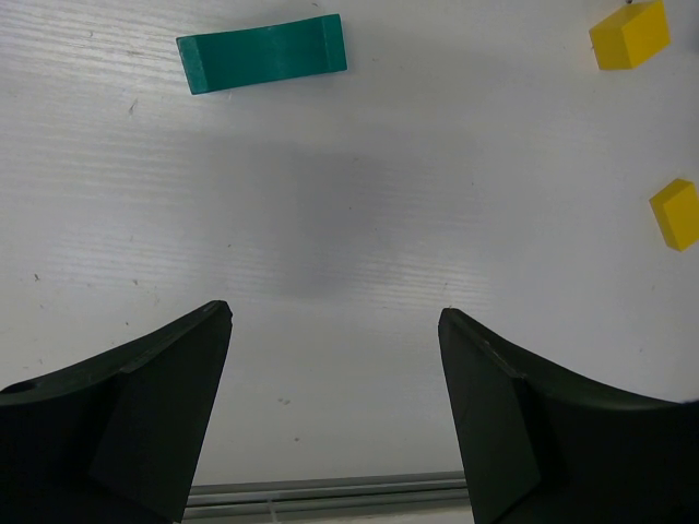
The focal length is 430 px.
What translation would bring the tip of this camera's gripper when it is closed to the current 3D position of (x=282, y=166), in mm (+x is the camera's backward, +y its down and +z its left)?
(-94, -73, 32)

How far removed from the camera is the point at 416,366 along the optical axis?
1.066ft

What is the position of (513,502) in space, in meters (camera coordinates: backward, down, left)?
(-0.082, 0.046, -0.032)

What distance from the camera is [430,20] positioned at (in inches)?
8.98

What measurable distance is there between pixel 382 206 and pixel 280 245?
0.221ft

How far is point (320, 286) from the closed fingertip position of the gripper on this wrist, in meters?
0.131

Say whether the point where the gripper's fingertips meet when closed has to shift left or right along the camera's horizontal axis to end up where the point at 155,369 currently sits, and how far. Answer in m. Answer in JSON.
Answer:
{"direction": "left", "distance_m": 0.037}

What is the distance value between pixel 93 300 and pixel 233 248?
0.287ft

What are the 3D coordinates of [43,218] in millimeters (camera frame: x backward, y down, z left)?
(-227, -25, 164)

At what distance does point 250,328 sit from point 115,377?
201mm

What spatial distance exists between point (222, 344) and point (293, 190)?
0.419 ft

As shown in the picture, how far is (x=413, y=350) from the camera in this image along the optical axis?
318mm

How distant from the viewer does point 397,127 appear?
248 millimetres

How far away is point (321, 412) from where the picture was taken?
1.062ft

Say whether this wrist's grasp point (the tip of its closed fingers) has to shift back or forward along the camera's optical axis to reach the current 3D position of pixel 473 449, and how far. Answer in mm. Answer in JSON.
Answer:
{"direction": "back", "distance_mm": 41}

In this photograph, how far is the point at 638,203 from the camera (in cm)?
30.7

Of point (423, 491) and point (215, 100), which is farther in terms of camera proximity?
point (423, 491)

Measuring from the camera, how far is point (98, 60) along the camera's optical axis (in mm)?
204

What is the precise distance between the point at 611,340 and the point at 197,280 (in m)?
0.334

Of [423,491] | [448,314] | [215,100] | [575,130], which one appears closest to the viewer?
[448,314]

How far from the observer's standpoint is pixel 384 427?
0.345 m

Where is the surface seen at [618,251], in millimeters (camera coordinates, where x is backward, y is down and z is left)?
(-322, -11, -204)

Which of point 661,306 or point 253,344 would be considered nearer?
point 253,344

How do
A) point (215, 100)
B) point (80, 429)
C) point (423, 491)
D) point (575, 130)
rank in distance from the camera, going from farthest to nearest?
point (423, 491)
point (575, 130)
point (215, 100)
point (80, 429)

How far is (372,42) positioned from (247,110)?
7.6 cm

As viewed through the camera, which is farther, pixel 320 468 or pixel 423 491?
pixel 423 491

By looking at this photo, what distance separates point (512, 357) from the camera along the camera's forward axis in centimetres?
9.6
